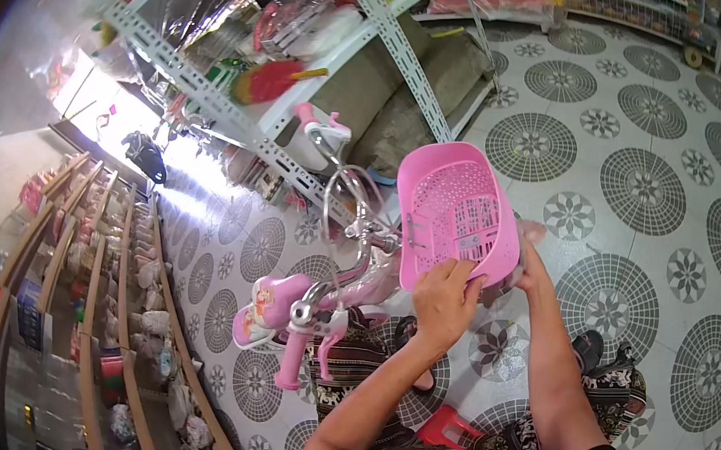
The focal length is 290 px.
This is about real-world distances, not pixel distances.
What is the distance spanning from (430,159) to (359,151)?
0.498m

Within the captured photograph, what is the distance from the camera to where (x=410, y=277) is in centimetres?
45.1

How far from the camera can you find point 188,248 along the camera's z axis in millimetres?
2180

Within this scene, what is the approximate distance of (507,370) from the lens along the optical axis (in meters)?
0.670

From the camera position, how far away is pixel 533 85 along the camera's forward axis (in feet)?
3.632

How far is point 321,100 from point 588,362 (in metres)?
1.069

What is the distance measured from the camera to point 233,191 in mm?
2260

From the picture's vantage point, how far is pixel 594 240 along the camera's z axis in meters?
0.687

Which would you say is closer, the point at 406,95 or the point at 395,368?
the point at 395,368

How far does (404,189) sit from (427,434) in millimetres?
538

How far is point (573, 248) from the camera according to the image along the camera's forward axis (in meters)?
0.717

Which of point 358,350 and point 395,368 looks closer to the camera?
point 395,368

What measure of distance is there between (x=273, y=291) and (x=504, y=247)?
51.5cm

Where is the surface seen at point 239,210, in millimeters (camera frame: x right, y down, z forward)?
(-870, -114, 1919)

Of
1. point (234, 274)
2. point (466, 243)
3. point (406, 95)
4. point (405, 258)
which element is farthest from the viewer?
point (234, 274)

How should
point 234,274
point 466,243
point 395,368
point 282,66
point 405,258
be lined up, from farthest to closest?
point 234,274 > point 282,66 > point 466,243 > point 405,258 > point 395,368

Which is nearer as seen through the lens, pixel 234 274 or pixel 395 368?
pixel 395 368

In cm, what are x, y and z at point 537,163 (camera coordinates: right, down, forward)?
(66.0, -24.4, 91.9)

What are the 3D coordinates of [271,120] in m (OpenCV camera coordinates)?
(-0.211, -0.244, 0.616)

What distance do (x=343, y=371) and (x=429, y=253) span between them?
26.9 cm

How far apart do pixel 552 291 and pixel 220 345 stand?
158.9cm

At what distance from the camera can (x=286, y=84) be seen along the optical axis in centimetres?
66.3

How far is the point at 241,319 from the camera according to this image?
79.5 cm
